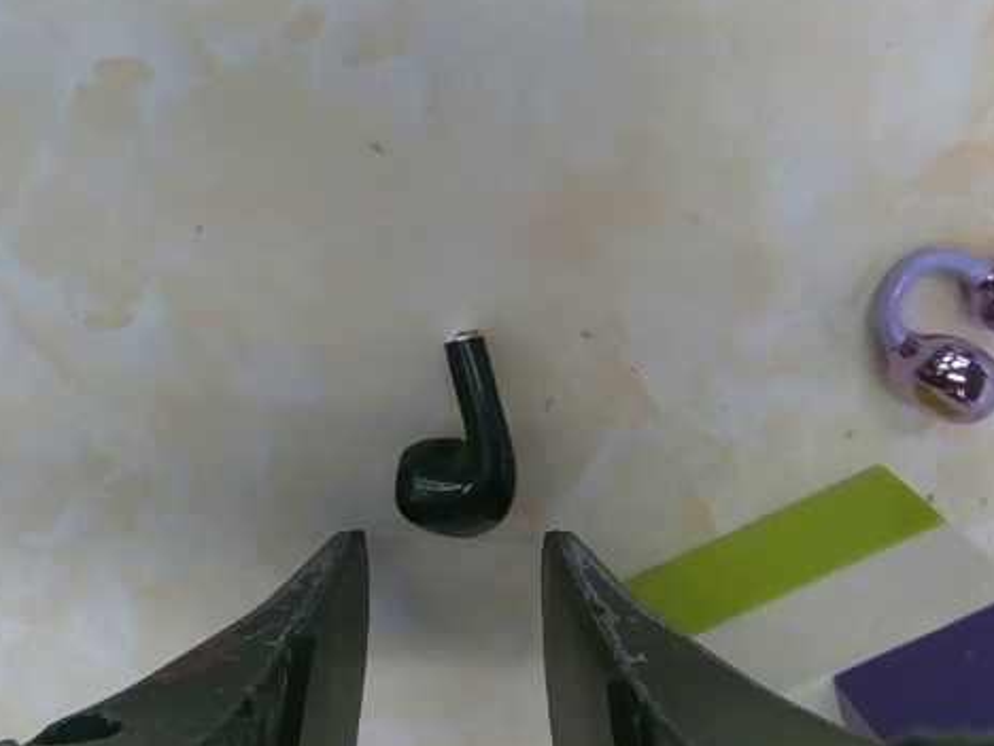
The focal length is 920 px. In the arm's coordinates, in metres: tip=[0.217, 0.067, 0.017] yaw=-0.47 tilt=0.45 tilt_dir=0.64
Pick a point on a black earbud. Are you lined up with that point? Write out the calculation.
Black earbud: at (455, 472)
Where the gripper would land: (445, 537)
Error right in the picture ≈ 0.001 m
Error up in the picture ≈ 0.015 m
Picture right, in the arm's axes = (cos(yaw), sin(yaw)) = (cos(-0.47), sin(-0.47)) = (0.892, -0.453)
Picture up, in the arm's axes = (-sin(yaw), cos(yaw)) = (0.453, 0.892)
Move = error right · picture right + error up · picture up = 0.001 · (0.892, -0.453) + 0.015 · (0.453, 0.892) = (0.008, 0.013) m
New position = tip + move = (0.217, 0.067) + (0.008, 0.013) = (0.225, 0.080) m
Distance to move = √(0.008² + 0.013²) = 0.015 m
Lined up (within 0.02 m)? 0.015 < 0.02, so yes
